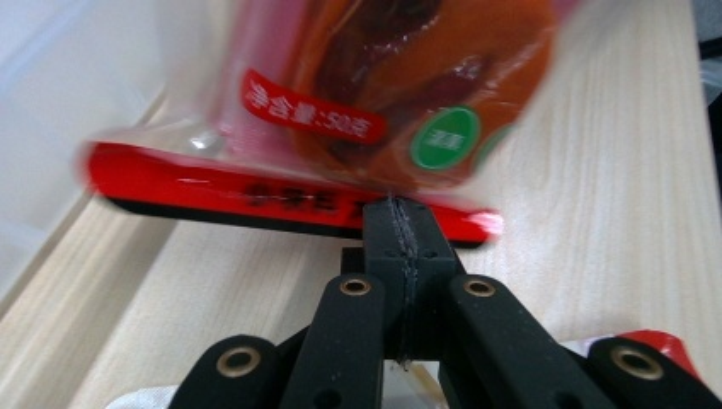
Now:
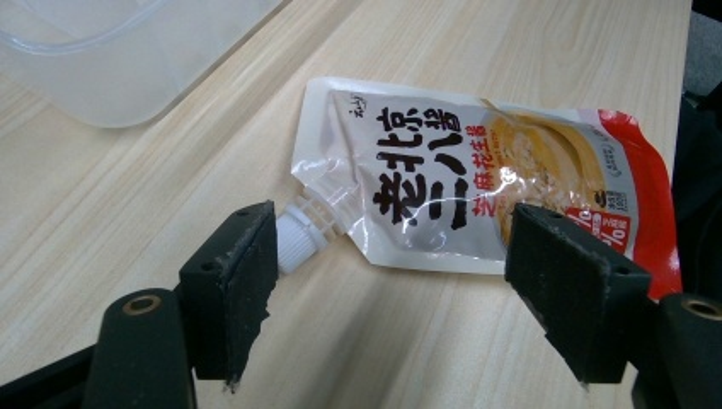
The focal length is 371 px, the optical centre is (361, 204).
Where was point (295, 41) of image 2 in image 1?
[81, 311]
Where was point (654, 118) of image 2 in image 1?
[695, 294]
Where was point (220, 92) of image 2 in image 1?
out of view
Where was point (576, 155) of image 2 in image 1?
out of view
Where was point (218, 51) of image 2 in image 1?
out of view
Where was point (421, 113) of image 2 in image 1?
out of view
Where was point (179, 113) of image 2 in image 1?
out of view
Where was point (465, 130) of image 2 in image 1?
out of view
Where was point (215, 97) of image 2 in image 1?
out of view
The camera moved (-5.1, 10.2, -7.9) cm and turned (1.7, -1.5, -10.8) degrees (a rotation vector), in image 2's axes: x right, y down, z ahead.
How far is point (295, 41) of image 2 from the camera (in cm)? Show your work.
In image 1: (81, 311)
Lens distortion: small
Corrected for the turn = (81, 311) rotated by (-1.7, 1.5, 10.8) degrees = (78, 268)
Disparity in y = 268 − 41 = 227 px
Pixels from centre = 268 − 204 = 64 px
Depth = (focal length × move down − pixels from centre × move ahead) / disparity = (371 × 10.2 − 64 × (-7.9)) / 227 = (3784.2 − (-505.6)) / 227 = 4289.8 / 227 = 18.9 cm
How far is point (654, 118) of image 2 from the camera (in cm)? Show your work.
In image 1: (695, 294)
Lens distortion: small
Corrected for the turn = (695, 294) rotated by (-1.7, 1.5, 10.8) degrees = (692, 372)
Disparity in y = 372 − 118 = 254 px
Pixels from centre = 372 − 204 = 168 px
Depth = (focal length × move down − pixels from centre × move ahead) / disparity = (371 × 10.2 − 168 × (-7.9)) / 254 = (3784.2 − (-1327.2)) / 254 = 5111.4 / 254 = 20.1 cm
